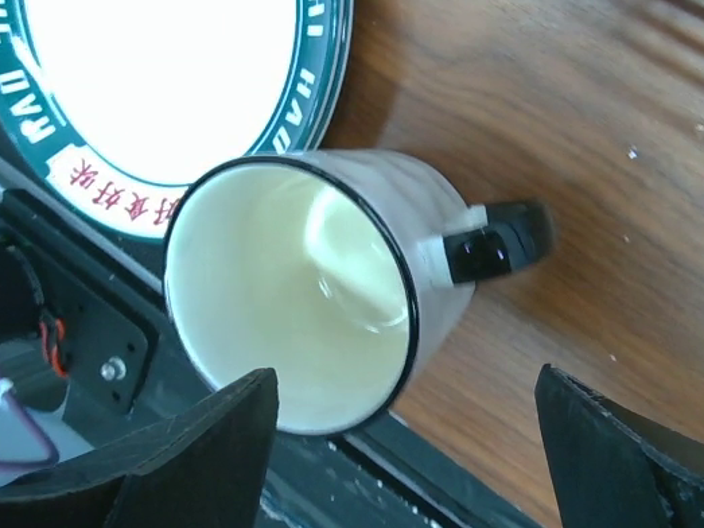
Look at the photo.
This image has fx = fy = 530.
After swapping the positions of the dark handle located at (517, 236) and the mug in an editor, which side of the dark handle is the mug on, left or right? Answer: right
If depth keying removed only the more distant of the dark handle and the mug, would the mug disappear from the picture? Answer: yes
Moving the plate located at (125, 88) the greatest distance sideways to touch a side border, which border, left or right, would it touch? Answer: right
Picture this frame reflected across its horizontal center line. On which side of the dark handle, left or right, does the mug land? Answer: left
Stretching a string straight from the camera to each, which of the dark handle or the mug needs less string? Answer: the dark handle
